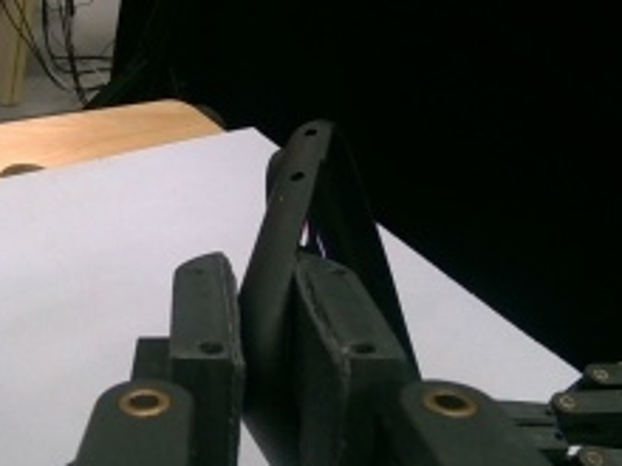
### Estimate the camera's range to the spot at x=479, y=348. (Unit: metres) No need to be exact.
Somewhere near 0.50 metres.

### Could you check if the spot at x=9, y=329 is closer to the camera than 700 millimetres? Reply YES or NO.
YES

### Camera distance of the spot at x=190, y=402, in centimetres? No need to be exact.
I'd say 7 centimetres.

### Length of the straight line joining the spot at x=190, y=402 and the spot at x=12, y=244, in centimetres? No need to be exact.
It comes to 35 centimetres.

